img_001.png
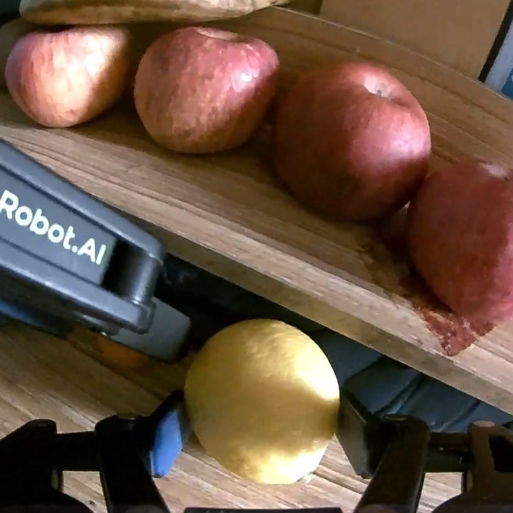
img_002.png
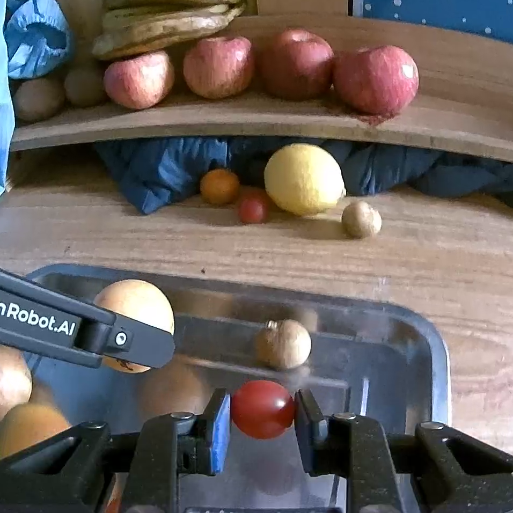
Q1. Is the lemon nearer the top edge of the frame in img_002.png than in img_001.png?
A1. yes

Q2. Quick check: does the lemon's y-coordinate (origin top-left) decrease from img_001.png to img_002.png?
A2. yes

